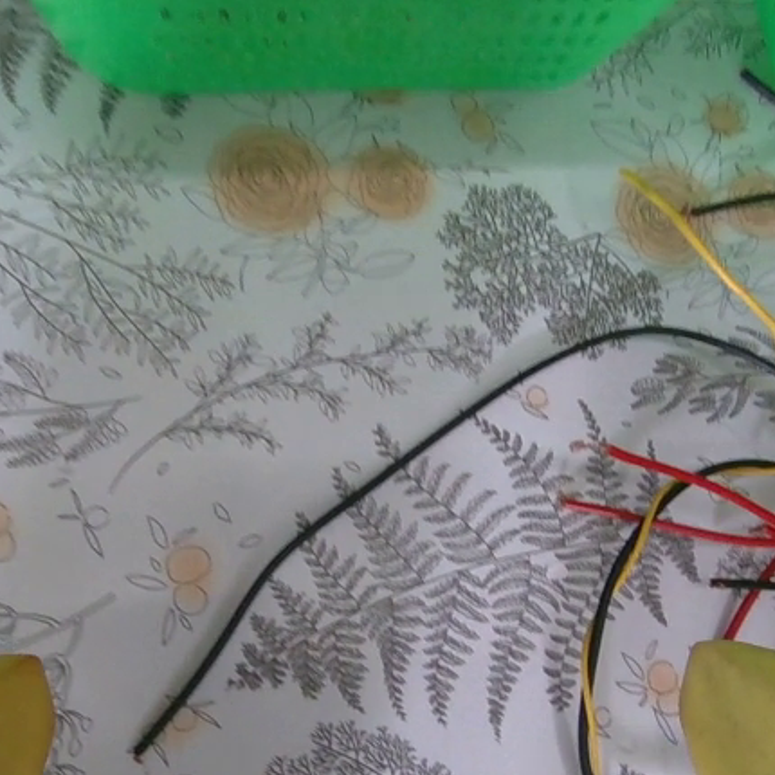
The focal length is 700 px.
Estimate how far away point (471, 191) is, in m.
0.249
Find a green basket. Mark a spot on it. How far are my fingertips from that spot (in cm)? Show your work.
Where the fingertips would meet: at (365, 683), depth ≈ 9.4 cm
Green basket: at (148, 42), depth ≈ 19.6 cm
Forward = object depth - fingertip depth = 19.6 - 9.4 = 10.2 cm
Right of the fingertips ≈ -5.9 cm
Down from the fingertips ≈ -14.2 cm
Total distance = √(forward² + right² + down²) = √(10.2² + (-5.9)² + (-14.2)²) = 18.5 cm
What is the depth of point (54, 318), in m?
0.216
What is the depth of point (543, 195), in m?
0.254
